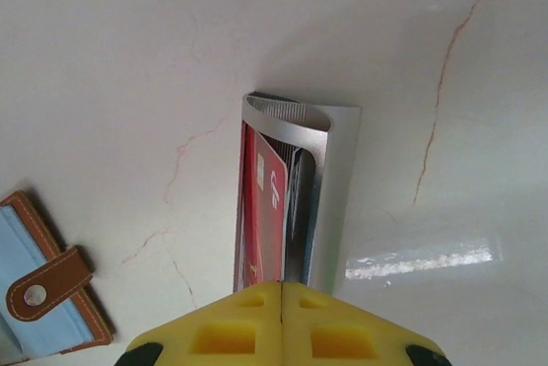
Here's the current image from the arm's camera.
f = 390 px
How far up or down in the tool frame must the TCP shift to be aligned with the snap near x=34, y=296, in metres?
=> 0.070 metres down
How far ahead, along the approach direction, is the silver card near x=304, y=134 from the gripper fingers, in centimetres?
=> 4.3 centimetres
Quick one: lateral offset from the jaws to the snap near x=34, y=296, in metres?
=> 0.121 metres to the left
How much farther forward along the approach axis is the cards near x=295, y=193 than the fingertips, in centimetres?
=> 3.5 centimetres
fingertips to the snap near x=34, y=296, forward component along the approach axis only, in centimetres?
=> 6.7 centimetres
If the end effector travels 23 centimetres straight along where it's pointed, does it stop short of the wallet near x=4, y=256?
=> No
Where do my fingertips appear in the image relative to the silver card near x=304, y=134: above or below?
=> Below
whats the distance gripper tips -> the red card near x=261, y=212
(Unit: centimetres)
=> 4.6 centimetres
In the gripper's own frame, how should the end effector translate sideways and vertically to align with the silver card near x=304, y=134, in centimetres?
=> 0.6 centimetres to the right, then 2.6 centimetres up
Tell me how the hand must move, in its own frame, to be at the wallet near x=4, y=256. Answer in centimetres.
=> 17.0 centimetres to the left, then 8.5 centimetres down, then 11.4 centimetres forward
